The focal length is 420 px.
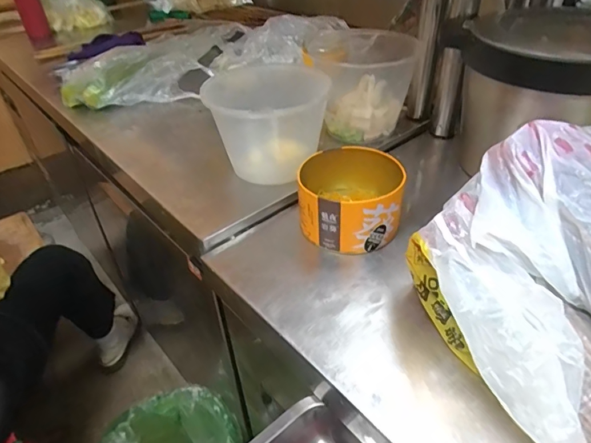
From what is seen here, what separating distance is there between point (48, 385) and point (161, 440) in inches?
21.12

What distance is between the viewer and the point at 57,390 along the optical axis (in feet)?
3.98

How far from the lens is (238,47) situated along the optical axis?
3.183 feet

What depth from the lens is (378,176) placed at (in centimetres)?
55.4

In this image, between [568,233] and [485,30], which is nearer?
[568,233]

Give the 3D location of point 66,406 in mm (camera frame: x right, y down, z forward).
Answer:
(-646, 523, 1199)

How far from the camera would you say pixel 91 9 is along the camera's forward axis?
1355 mm

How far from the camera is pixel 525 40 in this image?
477 millimetres

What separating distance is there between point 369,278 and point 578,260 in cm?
19.3

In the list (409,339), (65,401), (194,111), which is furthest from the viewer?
(65,401)

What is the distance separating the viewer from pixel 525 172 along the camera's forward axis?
0.33 meters

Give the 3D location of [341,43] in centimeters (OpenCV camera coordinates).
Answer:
(8.2, -31.4, 74.8)

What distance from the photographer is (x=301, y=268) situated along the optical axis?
46.6 cm

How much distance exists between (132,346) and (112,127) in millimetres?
814

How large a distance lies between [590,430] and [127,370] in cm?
125.4

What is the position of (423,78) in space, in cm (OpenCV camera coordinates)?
(20.5, -22.9, 68.1)

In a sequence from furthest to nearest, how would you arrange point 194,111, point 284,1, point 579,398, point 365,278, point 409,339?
point 284,1 > point 194,111 > point 365,278 > point 409,339 > point 579,398

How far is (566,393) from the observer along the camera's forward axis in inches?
10.87

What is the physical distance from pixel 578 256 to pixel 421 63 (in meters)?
0.46

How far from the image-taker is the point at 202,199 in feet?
1.73

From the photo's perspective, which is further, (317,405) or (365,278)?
(365,278)

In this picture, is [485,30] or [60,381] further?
[60,381]

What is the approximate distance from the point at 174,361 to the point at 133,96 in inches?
32.10
